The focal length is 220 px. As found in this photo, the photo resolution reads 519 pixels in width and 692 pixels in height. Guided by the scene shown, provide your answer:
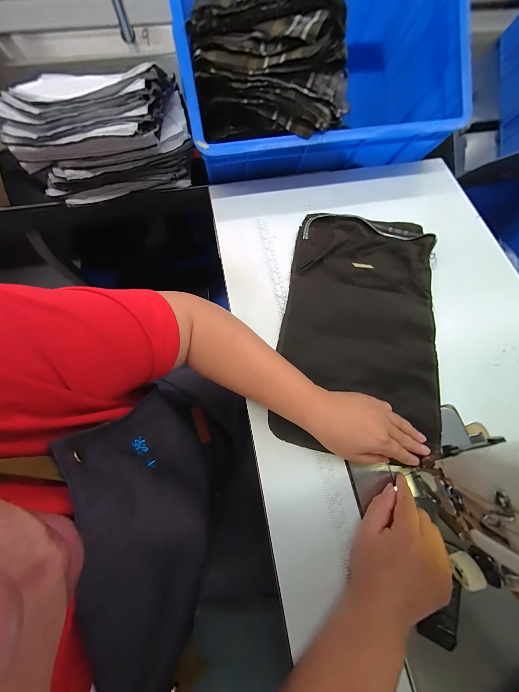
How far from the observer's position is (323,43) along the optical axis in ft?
1.072

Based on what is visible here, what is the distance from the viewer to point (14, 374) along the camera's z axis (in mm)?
136

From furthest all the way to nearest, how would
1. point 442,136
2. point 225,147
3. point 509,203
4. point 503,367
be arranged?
point 509,203 → point 442,136 → point 225,147 → point 503,367

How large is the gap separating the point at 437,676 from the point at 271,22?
903 millimetres

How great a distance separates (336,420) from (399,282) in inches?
10.63

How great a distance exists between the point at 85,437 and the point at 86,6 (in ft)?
2.940

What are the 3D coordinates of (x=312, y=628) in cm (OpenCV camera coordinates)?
(5.8, 31.1, 24.0)

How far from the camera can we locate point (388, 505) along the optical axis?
0.259 m

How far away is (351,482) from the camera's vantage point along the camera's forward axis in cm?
29.5

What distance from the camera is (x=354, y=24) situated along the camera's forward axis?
0.506 metres

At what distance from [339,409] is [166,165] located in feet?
1.783

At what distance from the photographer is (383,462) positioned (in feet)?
0.954

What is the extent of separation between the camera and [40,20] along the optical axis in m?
0.486

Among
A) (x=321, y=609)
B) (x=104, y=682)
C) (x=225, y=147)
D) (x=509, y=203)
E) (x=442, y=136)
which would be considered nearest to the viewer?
(x=104, y=682)

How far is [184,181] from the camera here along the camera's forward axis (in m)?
0.459

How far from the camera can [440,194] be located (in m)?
0.455

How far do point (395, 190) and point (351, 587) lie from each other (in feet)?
2.201

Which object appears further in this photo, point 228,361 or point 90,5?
point 90,5

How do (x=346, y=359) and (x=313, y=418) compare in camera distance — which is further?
(x=346, y=359)

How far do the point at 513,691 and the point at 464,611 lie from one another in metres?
0.067

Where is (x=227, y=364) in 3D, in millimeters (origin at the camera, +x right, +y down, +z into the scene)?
(-42, 24, 282)

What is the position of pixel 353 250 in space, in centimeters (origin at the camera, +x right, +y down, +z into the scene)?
(17.1, -17.5, 39.9)
